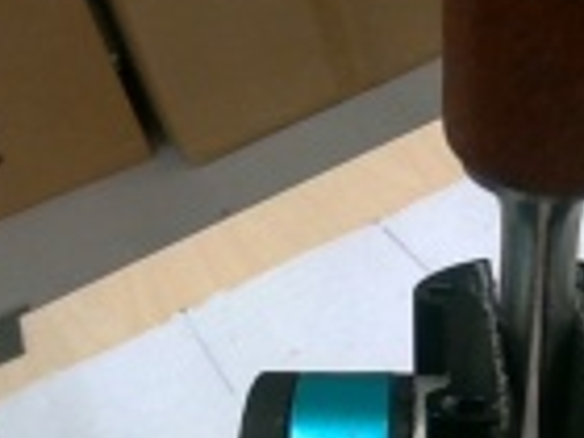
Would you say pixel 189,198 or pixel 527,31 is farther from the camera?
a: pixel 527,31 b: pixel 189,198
b
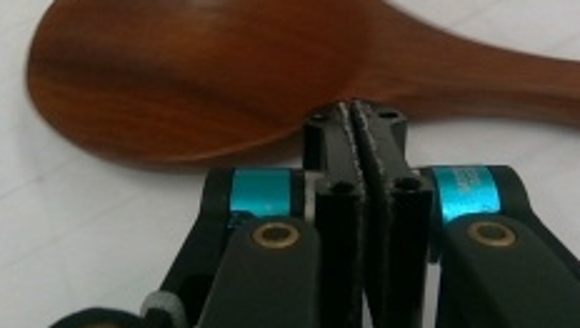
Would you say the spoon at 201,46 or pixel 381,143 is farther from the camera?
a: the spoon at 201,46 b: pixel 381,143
a
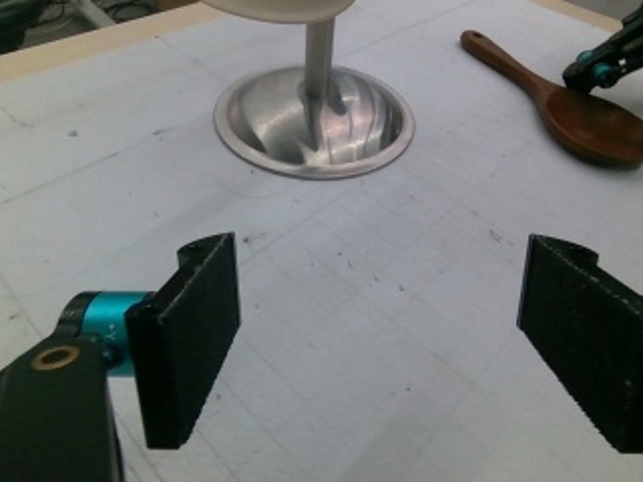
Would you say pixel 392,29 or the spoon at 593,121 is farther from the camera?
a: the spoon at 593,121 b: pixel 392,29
b
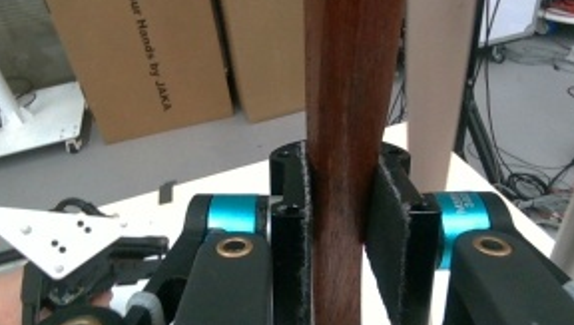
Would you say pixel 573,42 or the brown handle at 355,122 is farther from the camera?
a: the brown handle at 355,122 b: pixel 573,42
b
